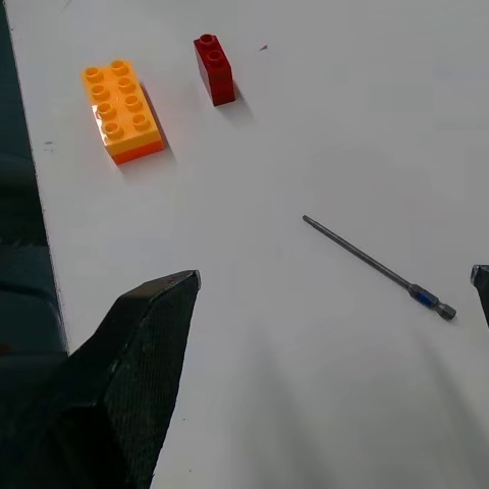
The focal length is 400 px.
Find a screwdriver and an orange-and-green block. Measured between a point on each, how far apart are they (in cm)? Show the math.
Screwdriver: pixel (421, 294), depth ≈ 21.1 cm
Orange-and-green block: pixel (129, 131), depth ≈ 23.1 cm
Gap across the image ≈ 18.6 cm
Depth gap = 23.1 − 21.1 = 2.0 cm
Distance = √(gap across the image² + depth gap²) = √(18.6² + 2.0²) = 18.7 cm
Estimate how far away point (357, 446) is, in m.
0.181
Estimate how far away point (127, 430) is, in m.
0.062
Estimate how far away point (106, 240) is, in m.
0.221
